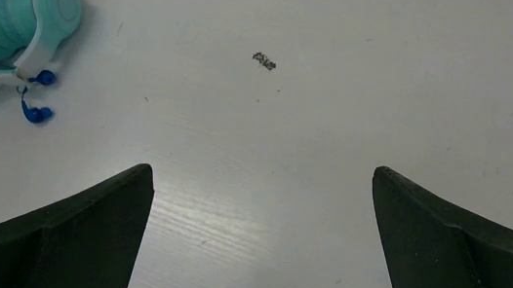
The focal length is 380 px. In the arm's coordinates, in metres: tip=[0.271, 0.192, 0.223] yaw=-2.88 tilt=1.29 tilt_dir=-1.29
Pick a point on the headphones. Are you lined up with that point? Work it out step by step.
Headphones: at (15, 14)
Where the gripper would land if it went straight down: (289, 243)
Gap right in the picture ~ -0.263 m
Gap up in the picture ~ 0.207 m
Picture right, in the arm's axes = (cos(yaw), sin(yaw)) = (cos(-2.88), sin(-2.88)) = (-0.966, -0.259)
Picture up, in the arm's axes = (-sin(yaw), cos(yaw)) = (0.259, -0.966)
Move = gap right * picture right + gap up * picture up = -0.263 * (-0.966, -0.259) + 0.207 * (0.259, -0.966) = (0.308, -0.132) m
Target = tip + move = (0.271, 0.192) + (0.308, -0.132) = (0.579, 0.060) m
Distance to move = sqrt(0.308**2 + (-0.132)**2) = 0.335 m
Lined up (within 0.02 m)? 0.335 >= 0.02, so no
